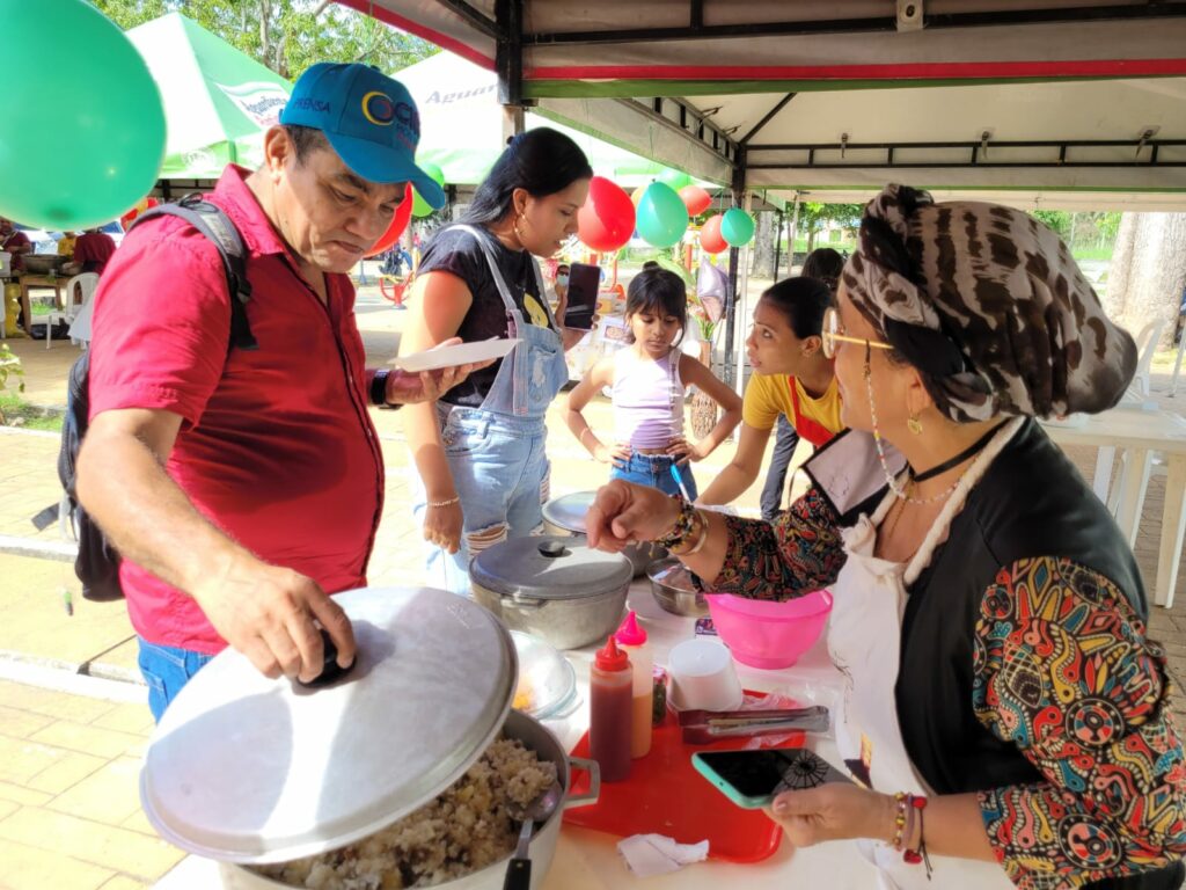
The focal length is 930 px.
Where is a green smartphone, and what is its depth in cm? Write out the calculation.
Position in the image: (763, 773)
Edge pixels: (697, 772), (847, 777)
Apparent size = √((847 − 697)² + (777 − 772)²) = 150 px
Real size ≈ 14.7 cm
Distance from the camera = focal length × real size ÷ apparent size = 930 × 14.7 ÷ 150 = 91.1 cm
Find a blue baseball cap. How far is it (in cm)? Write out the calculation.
Position in the image: (364, 122)
Edge pixels: (305, 71), (444, 192)
Apparent size = √((444 − 305)² + (192 − 71)²) = 184 px
Real size ≈ 22.3 cm
Distance from the camera = focal length × real size ÷ apparent size = 930 × 22.3 ÷ 184 = 112.7 cm
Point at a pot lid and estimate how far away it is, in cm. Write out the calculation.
Position in the image: (332, 734)
Edge pixels: (151, 819), (513, 644)
Apparent size = √((513 − 151)² + (819 − 644)²) = 402 px
Real size ≈ 32.5 cm
Distance from the camera = focal length × real size ÷ apparent size = 930 × 32.5 ÷ 402 = 75.2 cm
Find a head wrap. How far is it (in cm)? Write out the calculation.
Position in the image: (986, 308)
Edge pixels: (862, 226), (1119, 396)
Apparent size = √((1119 − 862)² + (396 − 226)²) = 308 px
Real size ≈ 28.5 cm
Distance from the camera = focal length × real size ÷ apparent size = 930 × 28.5 ÷ 308 = 86.1 cm
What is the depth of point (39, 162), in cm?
141.2
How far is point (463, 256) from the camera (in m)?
1.631
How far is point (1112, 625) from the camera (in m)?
0.775
